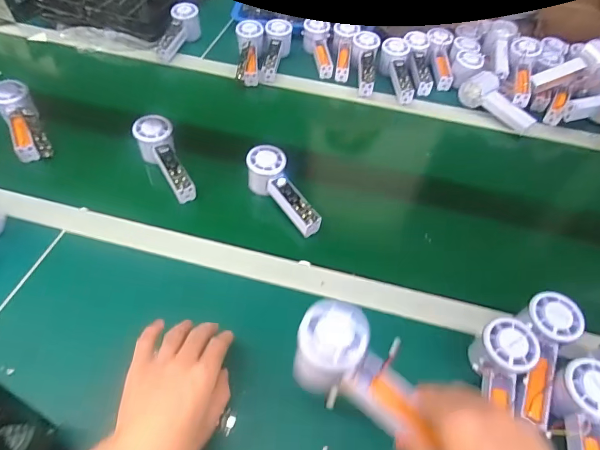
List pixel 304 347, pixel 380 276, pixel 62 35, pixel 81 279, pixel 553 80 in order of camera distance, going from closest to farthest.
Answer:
pixel 304 347, pixel 81 279, pixel 553 80, pixel 62 35, pixel 380 276

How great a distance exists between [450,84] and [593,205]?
0.465m

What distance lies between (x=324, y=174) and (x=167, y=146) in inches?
43.43

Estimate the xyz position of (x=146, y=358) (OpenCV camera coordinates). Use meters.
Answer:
(-0.140, 0.122, 0.363)

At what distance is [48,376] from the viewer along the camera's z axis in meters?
0.443

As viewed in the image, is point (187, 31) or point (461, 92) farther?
point (187, 31)

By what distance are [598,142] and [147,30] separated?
37.18 inches

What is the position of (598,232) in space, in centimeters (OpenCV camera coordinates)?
(73.1, 2.0, 97.6)

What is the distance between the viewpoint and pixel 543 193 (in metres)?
1.002

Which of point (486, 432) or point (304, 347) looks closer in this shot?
point (486, 432)

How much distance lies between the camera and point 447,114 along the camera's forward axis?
822mm

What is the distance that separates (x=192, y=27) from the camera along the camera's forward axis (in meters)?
0.892

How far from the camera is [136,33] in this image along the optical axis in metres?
0.875

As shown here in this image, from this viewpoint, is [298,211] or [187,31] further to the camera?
[187,31]

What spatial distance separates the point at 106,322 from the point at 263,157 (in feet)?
1.003

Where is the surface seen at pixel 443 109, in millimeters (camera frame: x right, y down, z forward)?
(296, -239, 821)

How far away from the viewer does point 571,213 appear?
3.217ft

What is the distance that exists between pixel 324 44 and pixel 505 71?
0.374 meters

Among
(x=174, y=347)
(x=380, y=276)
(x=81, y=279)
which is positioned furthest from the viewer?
(x=380, y=276)

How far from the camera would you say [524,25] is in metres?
2.295

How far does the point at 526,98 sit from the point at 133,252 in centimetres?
74.7

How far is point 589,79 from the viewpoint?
76.9cm

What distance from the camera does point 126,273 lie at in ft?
1.729
